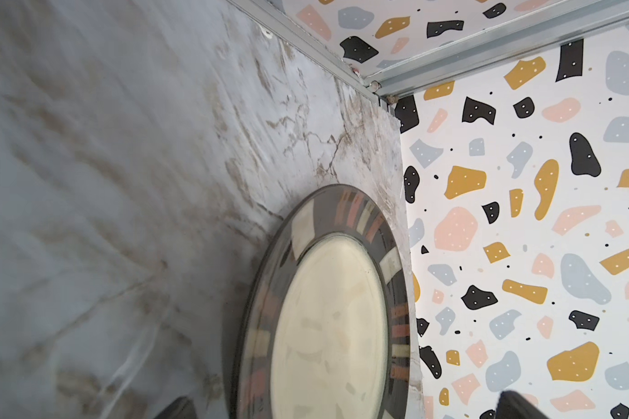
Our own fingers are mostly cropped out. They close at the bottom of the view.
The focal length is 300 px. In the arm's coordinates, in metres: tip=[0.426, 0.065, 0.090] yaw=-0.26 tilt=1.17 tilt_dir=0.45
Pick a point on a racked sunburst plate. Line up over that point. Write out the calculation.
Racked sunburst plate: at (325, 342)
Going straight down, the gripper lands at: (180, 384)
Offset right in the picture ≈ 0.100 m
Offset up in the picture ≈ 0.006 m
Picture right, in the arm's axes = (cos(yaw), sin(yaw)) = (cos(-0.26), sin(-0.26)) = (0.966, -0.257)
Picture up, in the arm's axes = (-sin(yaw), cos(yaw)) = (0.257, 0.966)
Move = offset right * picture right + offset up * picture up = 0.100 * (0.966, -0.257) + 0.006 * (0.257, 0.966) = (0.098, -0.020) m
Target = tip + move = (0.426, 0.065) + (0.098, -0.020) = (0.524, 0.045) m
Distance to move = sqrt(0.098^2 + (-0.020)^2) = 0.100 m
Lined up before moving (within 0.02 m)? 0.100 >= 0.02, so no
